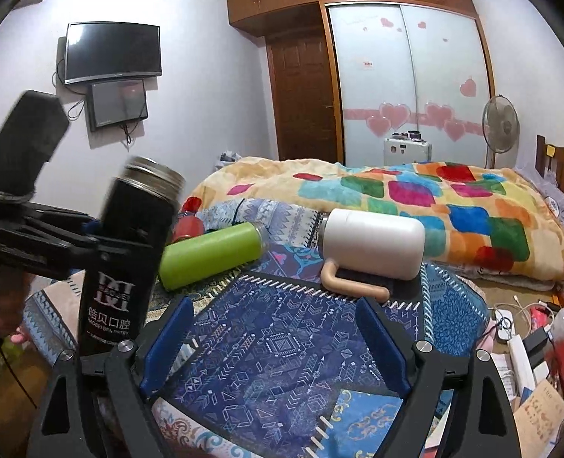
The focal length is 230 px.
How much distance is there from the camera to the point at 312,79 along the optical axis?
91.75 inches

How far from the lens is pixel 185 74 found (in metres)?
1.46

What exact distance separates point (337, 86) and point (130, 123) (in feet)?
5.57

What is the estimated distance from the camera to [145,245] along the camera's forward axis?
0.13m

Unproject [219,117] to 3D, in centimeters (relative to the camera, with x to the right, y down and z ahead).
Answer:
(-57.3, -104.2, 193.7)

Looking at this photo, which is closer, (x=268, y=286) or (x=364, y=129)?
(x=268, y=286)

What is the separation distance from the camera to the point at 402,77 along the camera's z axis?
4.942 feet

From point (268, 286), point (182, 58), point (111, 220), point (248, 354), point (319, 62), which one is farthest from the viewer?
point (319, 62)

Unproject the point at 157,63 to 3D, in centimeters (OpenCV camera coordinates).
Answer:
(-83.2, -115.1, 111.1)

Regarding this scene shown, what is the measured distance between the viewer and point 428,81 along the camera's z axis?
1.41m

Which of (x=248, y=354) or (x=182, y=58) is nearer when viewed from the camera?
(x=248, y=354)

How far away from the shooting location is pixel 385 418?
127mm

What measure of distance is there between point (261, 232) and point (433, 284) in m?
0.29

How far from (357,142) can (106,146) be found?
1.99 m

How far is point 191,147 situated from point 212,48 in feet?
3.55

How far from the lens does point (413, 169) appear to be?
91.7 centimetres

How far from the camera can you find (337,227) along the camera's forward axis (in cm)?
29.7

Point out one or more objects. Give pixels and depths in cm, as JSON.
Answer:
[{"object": "blue patterned cloth", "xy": [280, 346], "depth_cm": 21.5}, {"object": "white mug", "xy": [372, 249], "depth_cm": 27.3}, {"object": "colourful quilt", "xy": [430, 192], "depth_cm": 67.5}]
